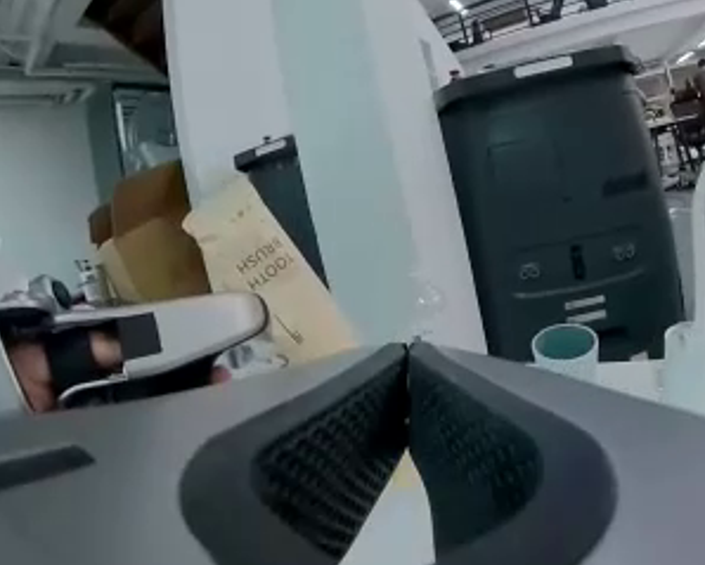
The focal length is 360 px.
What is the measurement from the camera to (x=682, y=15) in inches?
105.56

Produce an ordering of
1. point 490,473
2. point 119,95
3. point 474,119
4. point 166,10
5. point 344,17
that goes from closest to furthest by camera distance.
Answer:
point 490,473 → point 344,17 → point 474,119 → point 166,10 → point 119,95

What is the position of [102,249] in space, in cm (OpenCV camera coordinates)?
(-107.7, -8.6, 144.1)

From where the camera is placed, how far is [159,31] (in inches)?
81.96

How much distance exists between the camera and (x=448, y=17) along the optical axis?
4.861 metres

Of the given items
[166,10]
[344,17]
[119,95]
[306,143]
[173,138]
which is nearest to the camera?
[344,17]

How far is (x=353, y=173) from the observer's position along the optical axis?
590mm

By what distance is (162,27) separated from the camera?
6.695 ft

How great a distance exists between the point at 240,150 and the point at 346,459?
4.600 feet

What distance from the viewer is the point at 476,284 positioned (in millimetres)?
836

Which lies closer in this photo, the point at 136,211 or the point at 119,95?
the point at 136,211

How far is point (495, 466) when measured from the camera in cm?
7.7

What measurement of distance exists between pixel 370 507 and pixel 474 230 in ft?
2.494

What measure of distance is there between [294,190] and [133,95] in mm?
1512

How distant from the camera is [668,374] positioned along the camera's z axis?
0.345 m

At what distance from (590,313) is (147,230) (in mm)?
1512

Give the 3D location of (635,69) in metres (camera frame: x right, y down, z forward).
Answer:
(0.644, -0.451, 0.554)

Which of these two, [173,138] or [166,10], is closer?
[166,10]

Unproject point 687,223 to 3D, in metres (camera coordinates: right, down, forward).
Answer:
(2.531, -0.284, 2.016)

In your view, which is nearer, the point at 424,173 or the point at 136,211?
the point at 424,173

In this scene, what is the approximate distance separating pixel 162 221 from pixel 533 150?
1.359 metres

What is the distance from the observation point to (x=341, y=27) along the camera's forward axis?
19.67 inches

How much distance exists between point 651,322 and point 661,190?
330mm
